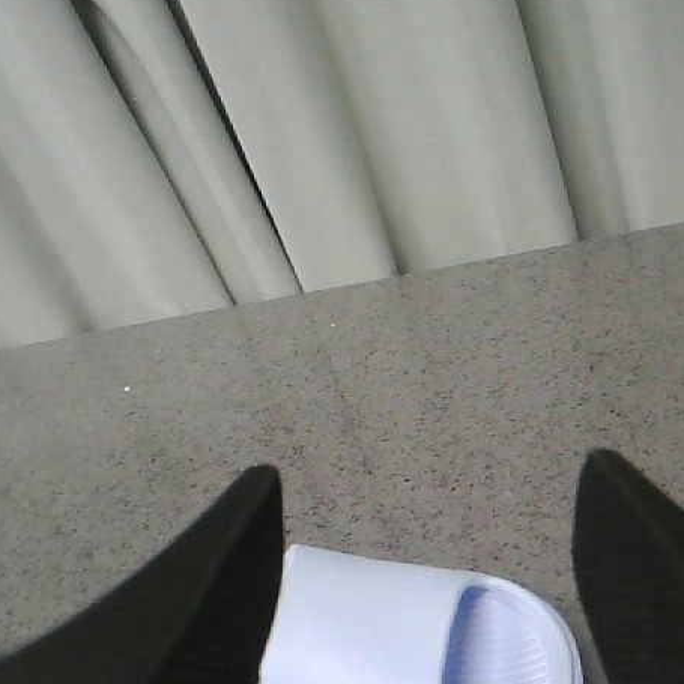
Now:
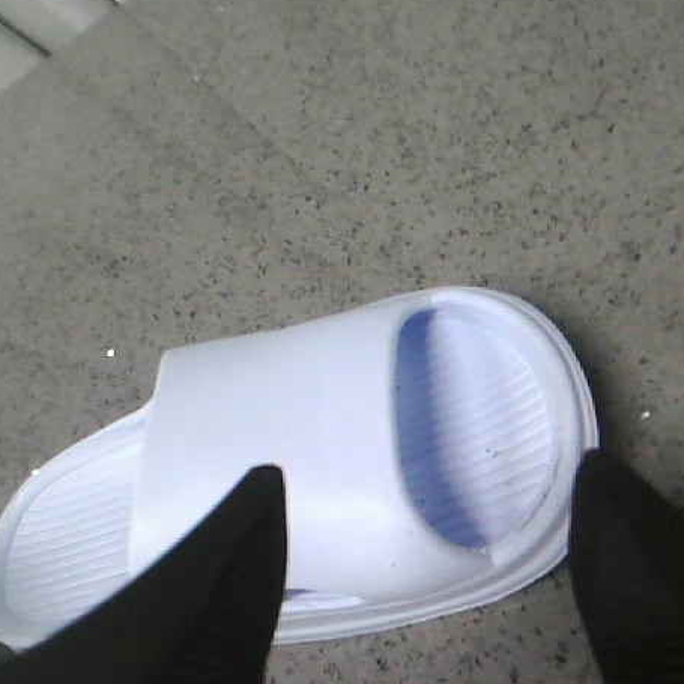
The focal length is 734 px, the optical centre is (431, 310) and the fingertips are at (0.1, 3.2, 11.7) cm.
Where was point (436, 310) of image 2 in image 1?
[487, 590]
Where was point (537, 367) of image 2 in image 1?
[550, 653]
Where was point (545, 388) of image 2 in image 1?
[552, 670]
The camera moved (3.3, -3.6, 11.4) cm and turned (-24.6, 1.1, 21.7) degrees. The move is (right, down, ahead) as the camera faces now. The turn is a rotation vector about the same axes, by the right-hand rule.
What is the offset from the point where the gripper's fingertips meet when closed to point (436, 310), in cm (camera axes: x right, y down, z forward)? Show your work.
Same point in image 1: (487, 590)
Lens distortion: small
Corrected for the turn = (487, 590) rotated by (24.6, -1.1, -21.7) degrees = (506, 234)
Disparity in y = 234 - 310 = -76 px
Pixels from centre = 234 - 310 = -76 px
Depth = (focal length * move down - pixels from centre * move ahead) / disparity = (734 * (-3.6) - (-76) * 11.4) / (-76) = (-2642.4 - (-866.4)) / (-76) = -1776 / (-76) = 23.4 cm
Right of the camera = (x - centre x) * depth / focal length = (436 - 431) * 23.4 / 734 = 0.2 cm
Down from the camera = (y - centre y) * depth / focal length = (310 - 310) * 23.4 / 734 = 0.0 cm
Offset = (right, down, depth) - fingertips = (0.2, 0.0, 23.4) - (0.1, 3.2, 11.7) = (0.1, -3.2, 11.7) cm
Is that point where the fingertips would close? no
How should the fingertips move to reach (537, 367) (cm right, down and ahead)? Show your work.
Same point in image 1: (550, 653)
Lens distortion: small
Corrected for the turn = (550, 653) rotated by (24.6, -1.1, -21.7) degrees = (578, 264)
Disparity in y = 264 - 367 = -103 px
Pixels from centre = 264 - 310 = -46 px
Depth = (focal length * move down - pixels from centre * move ahead) / disparity = (734 * (-3.6) - (-46) * 11.4) / (-103) = (-2642.4 - (-524.4)) / (-103) = -2118 / (-103) = 20.6 cm
Right of the camera = (x - centre x) * depth / focal length = (537 - 431) * 20.6 / 734 = 3.0 cm
Down from the camera = (y - centre y) * depth / focal length = (367 - 310) * 20.6 / 734 = 1.6 cm
Offset = (right, down, depth) - fingertips = (3.0, 1.6, 20.6) - (0.1, 3.2, 11.7) = (2.9, -1.6, 8.9) cm
Is that point where the fingertips would close? no
